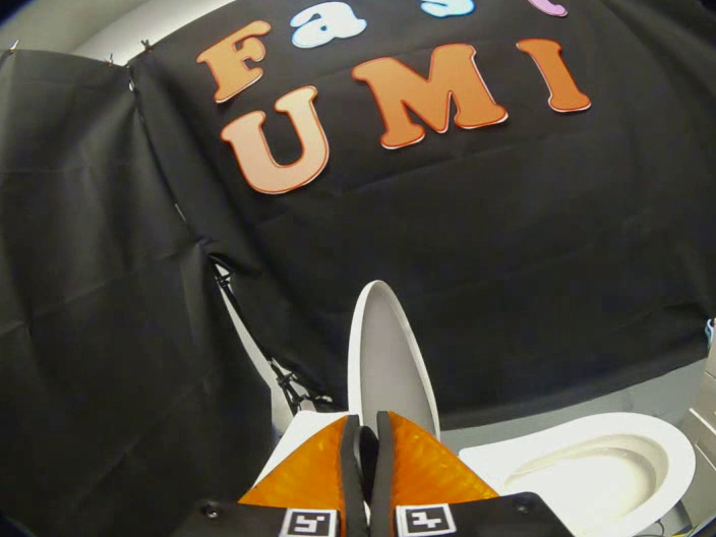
Please determine how far apart the spot at pixel (194,316) and the spot at pixel (138,364) are. Measure in inches. No need to be exact.
That's roughly 13 inches.
Please determine how far apart the spot at pixel (332,230) and the spot at pixel (289,318) are. Measure in inches. No need to be exact.
That's roughly 20 inches.
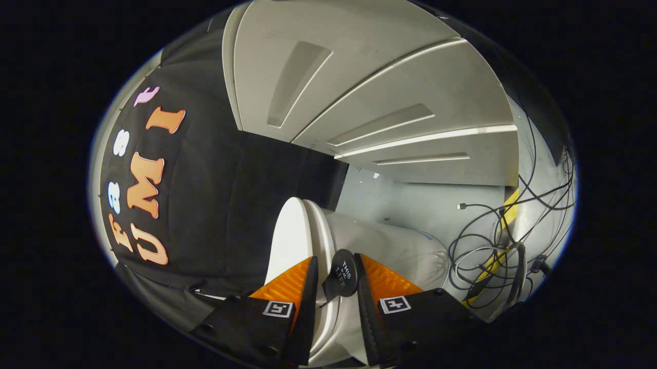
Please determine how far apart the spot at pixel (284,155) and the spot at pixel (228,252) are. Measure in inches. No need to be exact.
That's roughly 33 inches.
Please determine how far apart the spot at pixel (202,207) and the spot at pixel (199,168) are. Measure in inches. No need to be exact.
That's roughly 10 inches.
